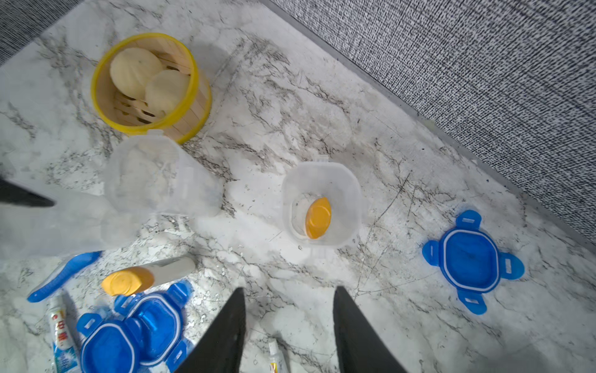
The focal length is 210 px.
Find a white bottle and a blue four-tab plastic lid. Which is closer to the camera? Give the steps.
White bottle: pixel (131, 280), depth ≈ 20.4 cm
Blue four-tab plastic lid: pixel (475, 266), depth ≈ 30.2 cm
Compare the depths: 20.4 < 30.2
Answer: white bottle
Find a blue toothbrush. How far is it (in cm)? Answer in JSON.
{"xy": [73, 264], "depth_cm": 30.8}
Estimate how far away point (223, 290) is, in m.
0.309
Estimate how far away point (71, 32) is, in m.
0.428
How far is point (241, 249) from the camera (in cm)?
32.2
